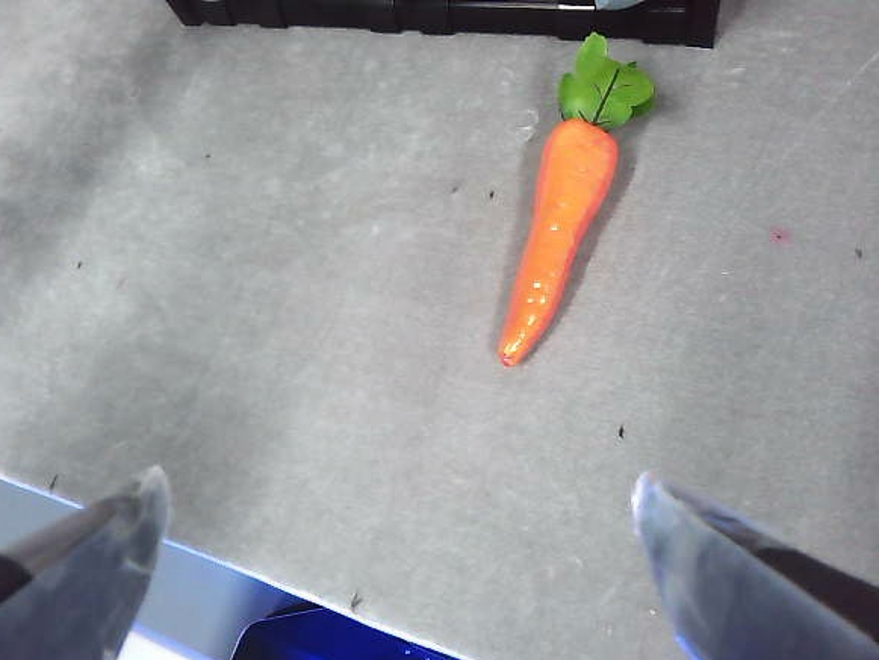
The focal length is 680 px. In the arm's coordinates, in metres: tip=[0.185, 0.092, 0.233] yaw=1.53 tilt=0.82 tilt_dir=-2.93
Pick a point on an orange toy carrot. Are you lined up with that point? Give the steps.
Orange toy carrot: at (604, 91)
Going straight down, the gripper lands at: (521, 597)
Gap right in the picture ≈ 0.064 m
Gap up in the picture ≈ 0.252 m
Picture right, in the arm's axes = (cos(yaw), sin(yaw)) = (cos(1.53), sin(1.53)) = (0.041, 0.999)
Picture up, in the arm's axes = (-sin(yaw), cos(yaw)) = (-0.999, 0.041)
Move = gap right × picture right + gap up × picture up = 0.064 × (0.041, 0.999) + 0.252 × (-0.999, 0.041) = (-0.249, 0.074) m
Goal = tip + move = (0.185, 0.092) + (-0.249, 0.074) = (-0.064, 0.166) m
Length of the move = √((-0.249)² + 0.074²) = 0.260 m
Lined up (within 0.02 m)? 0.260 ≥ 0.02, so no
